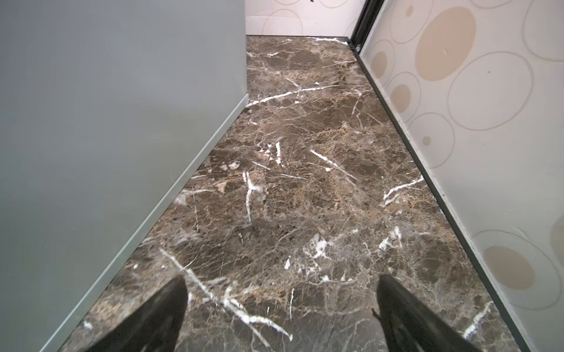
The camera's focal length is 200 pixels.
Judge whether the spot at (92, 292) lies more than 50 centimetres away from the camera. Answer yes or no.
no

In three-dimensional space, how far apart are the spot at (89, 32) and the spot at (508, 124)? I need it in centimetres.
It's about 46.4 centimetres.

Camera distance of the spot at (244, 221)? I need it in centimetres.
I'd estimate 25.7 centimetres.

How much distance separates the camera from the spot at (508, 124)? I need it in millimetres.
Depth: 281 millimetres.

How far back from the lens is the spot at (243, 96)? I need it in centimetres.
It's roughly 32.9 centimetres from the lens.

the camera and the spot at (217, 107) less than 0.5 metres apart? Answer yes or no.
yes

